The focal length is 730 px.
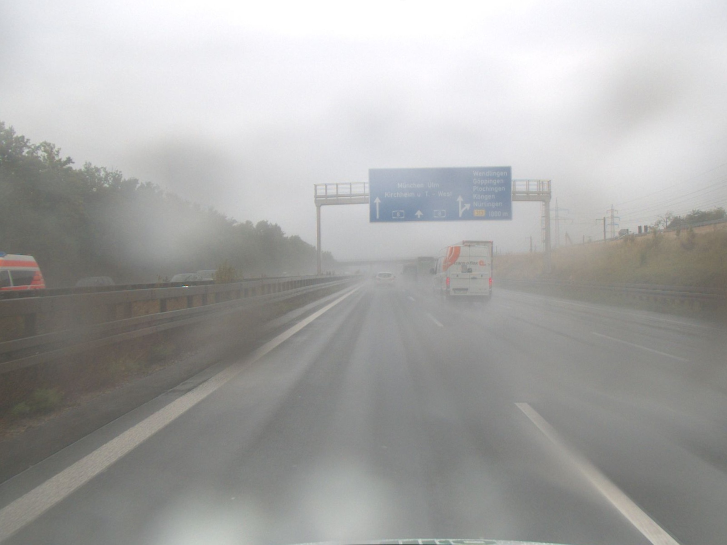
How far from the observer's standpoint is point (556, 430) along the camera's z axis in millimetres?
6969

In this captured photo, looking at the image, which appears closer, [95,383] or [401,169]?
[95,383]

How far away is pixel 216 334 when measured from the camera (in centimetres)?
1619

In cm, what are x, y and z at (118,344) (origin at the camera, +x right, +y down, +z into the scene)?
(-371, 104, 1132)

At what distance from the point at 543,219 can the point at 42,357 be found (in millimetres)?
60695

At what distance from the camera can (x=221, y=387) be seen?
973cm

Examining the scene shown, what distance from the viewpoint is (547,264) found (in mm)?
65698

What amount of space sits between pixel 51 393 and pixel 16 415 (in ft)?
2.12

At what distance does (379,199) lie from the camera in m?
66.7

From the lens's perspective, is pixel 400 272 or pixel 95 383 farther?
pixel 400 272

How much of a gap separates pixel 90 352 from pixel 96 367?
241mm

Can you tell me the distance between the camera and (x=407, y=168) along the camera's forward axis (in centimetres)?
6646

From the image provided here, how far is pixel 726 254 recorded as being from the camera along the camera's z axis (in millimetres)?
38213

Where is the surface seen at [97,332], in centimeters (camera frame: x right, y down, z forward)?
(-365, 78, 1027)

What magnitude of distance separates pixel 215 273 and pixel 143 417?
1346 centimetres

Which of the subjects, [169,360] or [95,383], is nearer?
[95,383]

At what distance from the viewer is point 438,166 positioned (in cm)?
6633

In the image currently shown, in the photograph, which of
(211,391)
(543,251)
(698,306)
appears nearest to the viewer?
(211,391)

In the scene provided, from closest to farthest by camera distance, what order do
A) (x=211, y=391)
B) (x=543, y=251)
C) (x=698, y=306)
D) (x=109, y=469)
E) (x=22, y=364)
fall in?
(x=109, y=469)
(x=22, y=364)
(x=211, y=391)
(x=698, y=306)
(x=543, y=251)

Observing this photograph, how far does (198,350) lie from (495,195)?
54.8m

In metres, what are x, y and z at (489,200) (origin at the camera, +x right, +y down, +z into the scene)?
(11.53, -6.30, 66.42)

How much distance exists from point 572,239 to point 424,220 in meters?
13.5

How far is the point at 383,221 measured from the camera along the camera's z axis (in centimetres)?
6672
